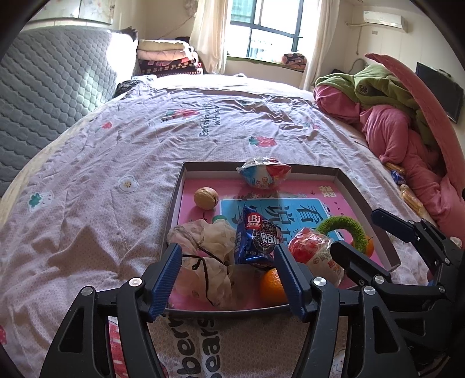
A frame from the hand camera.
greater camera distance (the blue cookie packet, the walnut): The walnut
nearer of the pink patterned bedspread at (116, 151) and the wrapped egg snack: The wrapped egg snack
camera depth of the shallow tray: 8.8 inches
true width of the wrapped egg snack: 2.3 inches
